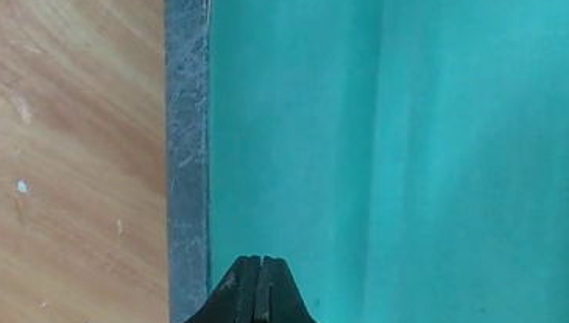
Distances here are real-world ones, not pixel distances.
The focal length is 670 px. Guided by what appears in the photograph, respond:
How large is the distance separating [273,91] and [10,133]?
3.03 inches

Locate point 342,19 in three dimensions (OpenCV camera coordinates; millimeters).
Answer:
(15, -38, 182)

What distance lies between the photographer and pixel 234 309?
0.354ft

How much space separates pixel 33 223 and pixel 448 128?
0.402 feet

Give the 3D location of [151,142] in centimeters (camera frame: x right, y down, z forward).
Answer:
(-3.8, -0.5, 19.5)

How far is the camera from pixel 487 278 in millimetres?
184

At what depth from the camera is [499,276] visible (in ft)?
0.60

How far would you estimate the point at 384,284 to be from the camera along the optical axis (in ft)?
0.66

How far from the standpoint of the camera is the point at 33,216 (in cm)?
19.6

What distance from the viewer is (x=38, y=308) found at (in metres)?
0.20

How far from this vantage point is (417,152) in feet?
0.62

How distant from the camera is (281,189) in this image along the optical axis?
0.594ft

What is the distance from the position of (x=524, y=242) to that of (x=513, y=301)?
17mm

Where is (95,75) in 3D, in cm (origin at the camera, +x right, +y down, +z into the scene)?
(-5.3, -2.4, 18.9)

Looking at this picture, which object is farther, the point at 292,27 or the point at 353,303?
the point at 353,303

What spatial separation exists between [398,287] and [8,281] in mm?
117

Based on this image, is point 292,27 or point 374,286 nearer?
point 292,27

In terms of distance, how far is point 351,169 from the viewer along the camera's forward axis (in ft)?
0.63

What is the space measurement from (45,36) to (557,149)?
139 millimetres
